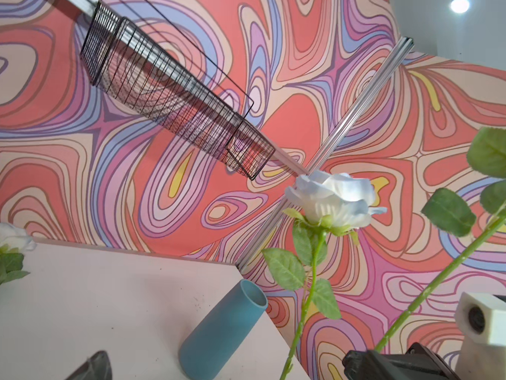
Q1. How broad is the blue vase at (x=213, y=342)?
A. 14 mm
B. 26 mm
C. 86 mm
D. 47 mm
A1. C

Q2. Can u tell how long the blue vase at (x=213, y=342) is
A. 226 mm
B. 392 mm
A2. A

